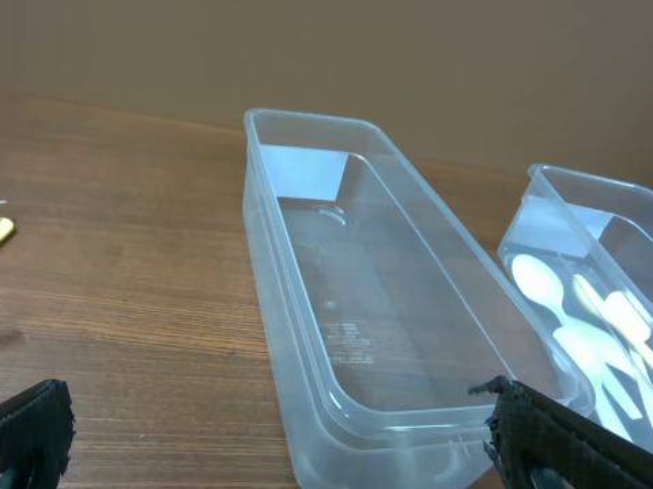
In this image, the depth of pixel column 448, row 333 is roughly 0.329 metres.
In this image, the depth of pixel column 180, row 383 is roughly 0.268 metres.
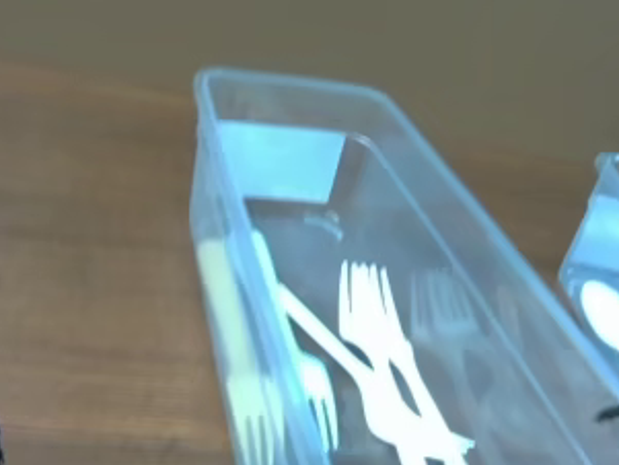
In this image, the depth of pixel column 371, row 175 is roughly 0.455 metres.
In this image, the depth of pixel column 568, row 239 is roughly 0.551 metres.
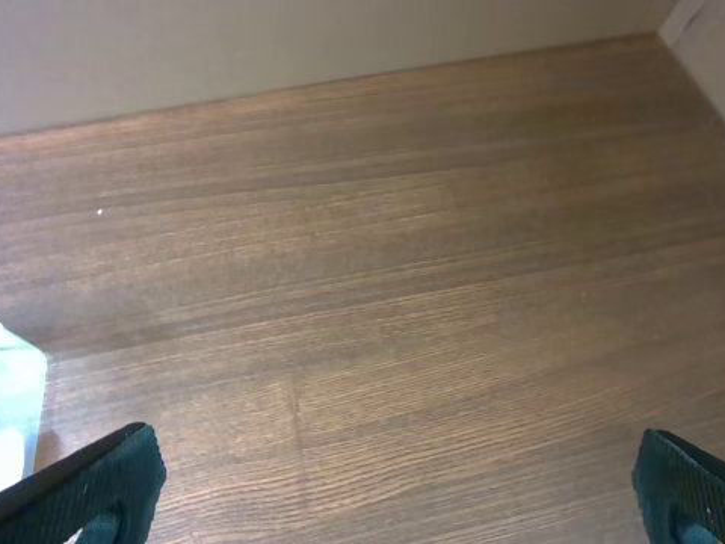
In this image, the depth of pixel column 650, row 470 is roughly 0.086 metres.
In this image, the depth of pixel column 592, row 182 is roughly 0.444 metres.
